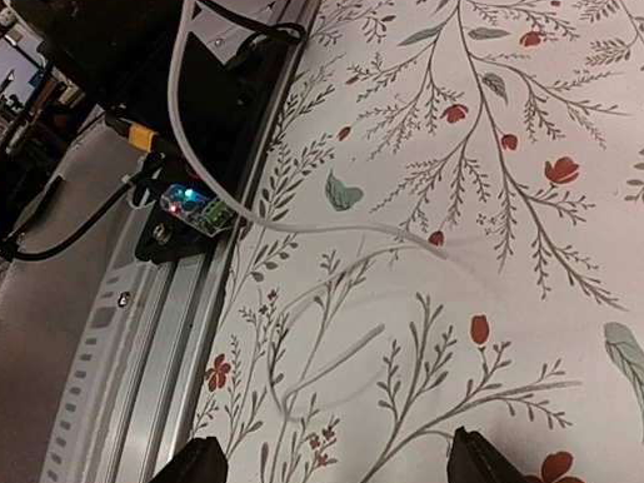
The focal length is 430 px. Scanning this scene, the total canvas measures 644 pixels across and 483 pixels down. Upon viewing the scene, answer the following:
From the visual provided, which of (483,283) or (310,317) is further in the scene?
(310,317)

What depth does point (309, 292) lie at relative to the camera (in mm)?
161

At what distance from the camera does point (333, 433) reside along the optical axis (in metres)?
0.123

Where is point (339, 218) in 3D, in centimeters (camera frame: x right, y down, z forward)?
(0.7, -0.9, 17.3)

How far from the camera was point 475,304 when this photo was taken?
120 millimetres

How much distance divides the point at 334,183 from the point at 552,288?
0.345 ft

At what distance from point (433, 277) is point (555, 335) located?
0.045 metres

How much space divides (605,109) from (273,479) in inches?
6.80

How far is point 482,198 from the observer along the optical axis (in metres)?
0.139

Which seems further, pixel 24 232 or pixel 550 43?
pixel 24 232

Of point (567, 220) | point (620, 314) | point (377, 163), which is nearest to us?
point (620, 314)

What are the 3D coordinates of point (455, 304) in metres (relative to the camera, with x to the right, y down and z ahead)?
(0.041, 0.019, 0.124)

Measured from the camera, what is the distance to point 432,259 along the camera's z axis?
138 millimetres

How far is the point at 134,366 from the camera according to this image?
0.652 feet

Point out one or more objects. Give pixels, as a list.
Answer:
- whitish cable (301, 227)

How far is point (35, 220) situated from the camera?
20.59 inches

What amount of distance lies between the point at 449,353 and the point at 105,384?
0.607ft

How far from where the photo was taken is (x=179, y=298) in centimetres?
20.6
